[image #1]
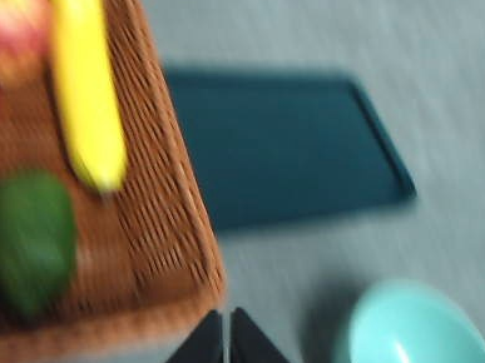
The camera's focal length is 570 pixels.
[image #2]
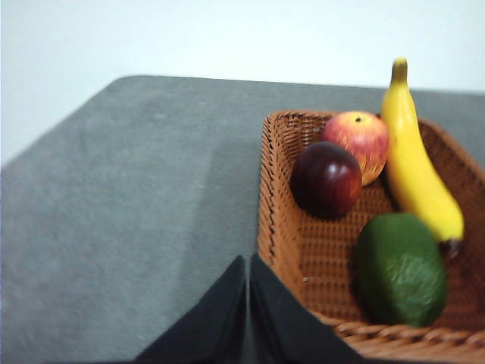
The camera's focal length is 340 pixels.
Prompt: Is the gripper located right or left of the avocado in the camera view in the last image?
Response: left

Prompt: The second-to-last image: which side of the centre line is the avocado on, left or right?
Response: left

